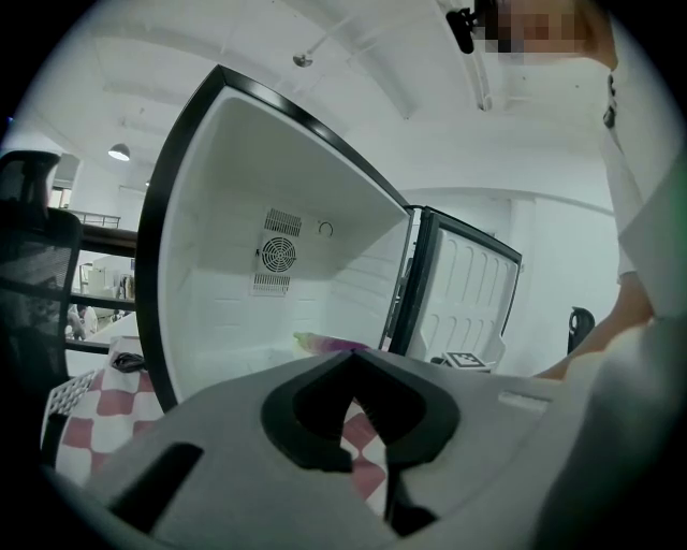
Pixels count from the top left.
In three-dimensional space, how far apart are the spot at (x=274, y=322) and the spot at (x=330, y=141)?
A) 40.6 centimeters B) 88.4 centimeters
A)
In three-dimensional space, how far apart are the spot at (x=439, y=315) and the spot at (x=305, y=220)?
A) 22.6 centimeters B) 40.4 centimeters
B)
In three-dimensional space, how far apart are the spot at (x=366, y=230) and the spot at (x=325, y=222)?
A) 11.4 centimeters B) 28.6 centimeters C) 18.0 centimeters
A)
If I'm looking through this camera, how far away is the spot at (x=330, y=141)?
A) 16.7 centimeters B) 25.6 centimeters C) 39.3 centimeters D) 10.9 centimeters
A)
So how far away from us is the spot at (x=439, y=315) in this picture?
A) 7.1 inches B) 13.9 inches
B)
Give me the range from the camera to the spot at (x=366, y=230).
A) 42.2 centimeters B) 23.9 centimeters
A)
